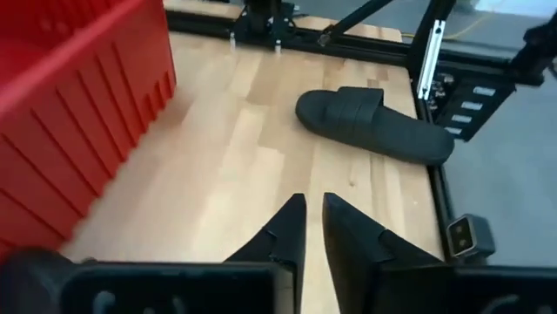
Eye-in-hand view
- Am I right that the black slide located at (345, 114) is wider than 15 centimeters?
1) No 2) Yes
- 1)
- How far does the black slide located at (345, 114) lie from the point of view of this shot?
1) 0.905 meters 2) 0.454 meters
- 2)
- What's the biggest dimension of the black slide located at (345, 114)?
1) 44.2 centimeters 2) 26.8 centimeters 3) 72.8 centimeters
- 2)
